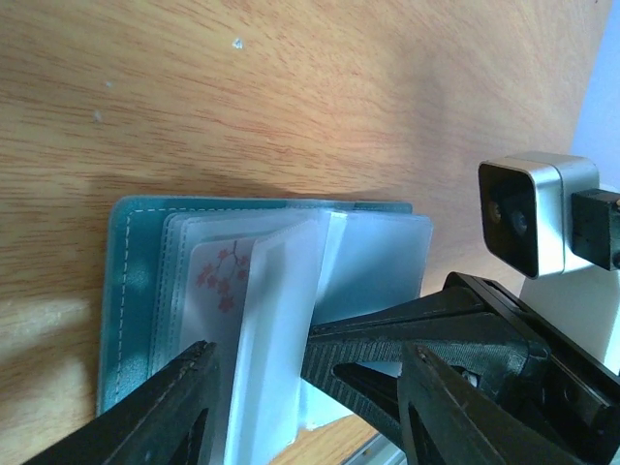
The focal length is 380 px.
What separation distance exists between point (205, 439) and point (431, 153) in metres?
0.182

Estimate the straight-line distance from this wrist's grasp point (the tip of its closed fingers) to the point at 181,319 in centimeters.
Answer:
3.5

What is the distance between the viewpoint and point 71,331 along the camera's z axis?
90 mm

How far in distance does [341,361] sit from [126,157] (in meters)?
0.101

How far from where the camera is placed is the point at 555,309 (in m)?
0.150

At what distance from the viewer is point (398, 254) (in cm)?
17.2

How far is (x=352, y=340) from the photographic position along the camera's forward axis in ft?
0.456

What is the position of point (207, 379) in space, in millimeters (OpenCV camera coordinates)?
(-23, 35, 89)

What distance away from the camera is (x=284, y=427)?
139 mm

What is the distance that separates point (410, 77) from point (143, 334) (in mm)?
157

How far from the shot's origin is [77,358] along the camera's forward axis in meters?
0.093

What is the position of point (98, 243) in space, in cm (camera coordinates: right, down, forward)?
(-5.0, 0.3, 9.0)

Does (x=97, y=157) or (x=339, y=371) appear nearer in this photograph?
(x=97, y=157)

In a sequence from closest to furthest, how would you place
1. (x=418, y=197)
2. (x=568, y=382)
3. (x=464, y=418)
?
(x=464, y=418), (x=568, y=382), (x=418, y=197)

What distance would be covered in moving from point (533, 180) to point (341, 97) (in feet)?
0.241

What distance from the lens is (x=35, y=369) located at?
0.086 m

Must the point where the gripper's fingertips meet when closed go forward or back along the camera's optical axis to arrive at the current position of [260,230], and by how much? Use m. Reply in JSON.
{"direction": "forward", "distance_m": 0.018}

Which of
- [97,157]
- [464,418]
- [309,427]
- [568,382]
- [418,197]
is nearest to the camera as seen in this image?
[464,418]

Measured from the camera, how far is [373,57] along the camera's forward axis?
15.3 cm

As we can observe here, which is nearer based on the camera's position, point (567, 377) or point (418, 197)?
point (567, 377)

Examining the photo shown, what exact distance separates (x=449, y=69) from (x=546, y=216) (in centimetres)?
11.6

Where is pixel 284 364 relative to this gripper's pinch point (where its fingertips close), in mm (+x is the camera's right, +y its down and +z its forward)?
(-8, 13, 36)

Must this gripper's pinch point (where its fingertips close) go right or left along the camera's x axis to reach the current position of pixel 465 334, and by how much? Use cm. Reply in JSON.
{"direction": "right", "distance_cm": 5.6}

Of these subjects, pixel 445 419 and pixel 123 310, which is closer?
pixel 445 419

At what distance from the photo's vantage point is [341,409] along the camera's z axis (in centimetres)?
16.5

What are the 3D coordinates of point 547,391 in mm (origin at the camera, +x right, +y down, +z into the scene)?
(83, 56, 130)
